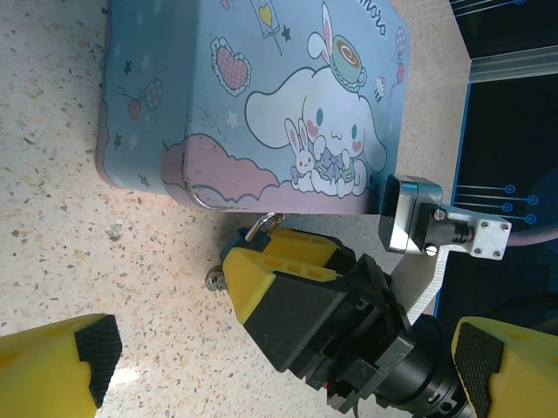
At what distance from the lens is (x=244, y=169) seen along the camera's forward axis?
0.127 m

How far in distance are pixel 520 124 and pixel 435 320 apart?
25.70 inches

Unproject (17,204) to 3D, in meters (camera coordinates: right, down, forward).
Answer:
(-0.105, -0.002, 0.135)

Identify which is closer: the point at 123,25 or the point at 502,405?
the point at 502,405

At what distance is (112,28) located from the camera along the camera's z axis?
0.149m

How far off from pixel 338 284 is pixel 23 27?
6.91 inches

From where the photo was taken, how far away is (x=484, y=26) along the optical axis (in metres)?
0.617

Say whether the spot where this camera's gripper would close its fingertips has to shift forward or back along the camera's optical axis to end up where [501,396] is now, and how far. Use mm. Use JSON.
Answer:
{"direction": "back", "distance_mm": 18}

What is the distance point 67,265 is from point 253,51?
0.123 m

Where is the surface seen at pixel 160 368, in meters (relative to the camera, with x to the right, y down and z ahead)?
(-0.068, 0.093, 0.195)

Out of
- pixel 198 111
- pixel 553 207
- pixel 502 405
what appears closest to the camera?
pixel 502 405

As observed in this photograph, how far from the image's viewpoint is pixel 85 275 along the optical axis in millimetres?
158

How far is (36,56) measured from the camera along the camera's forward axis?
0.135m

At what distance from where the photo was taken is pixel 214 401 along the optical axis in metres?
0.230

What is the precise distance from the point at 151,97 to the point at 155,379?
0.157 meters

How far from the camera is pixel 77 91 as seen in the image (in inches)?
5.81

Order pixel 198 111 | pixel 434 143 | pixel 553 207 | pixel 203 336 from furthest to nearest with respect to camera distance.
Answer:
pixel 553 207, pixel 434 143, pixel 203 336, pixel 198 111

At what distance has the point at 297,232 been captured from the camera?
0.239 metres

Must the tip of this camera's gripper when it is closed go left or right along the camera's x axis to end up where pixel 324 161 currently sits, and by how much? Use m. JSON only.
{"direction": "right", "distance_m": 0.022}

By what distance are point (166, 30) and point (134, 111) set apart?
33 mm

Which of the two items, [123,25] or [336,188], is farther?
[336,188]

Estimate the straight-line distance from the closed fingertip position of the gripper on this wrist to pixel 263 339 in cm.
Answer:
9.4

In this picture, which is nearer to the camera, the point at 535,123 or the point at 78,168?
the point at 78,168

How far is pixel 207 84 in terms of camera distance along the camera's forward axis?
4.39 inches

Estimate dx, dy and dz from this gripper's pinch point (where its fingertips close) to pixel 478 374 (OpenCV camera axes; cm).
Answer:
(4.8, 0.7, -1.0)

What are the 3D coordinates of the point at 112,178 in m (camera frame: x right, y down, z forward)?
(-0.074, -0.014, 0.150)

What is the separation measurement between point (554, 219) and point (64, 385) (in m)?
0.782
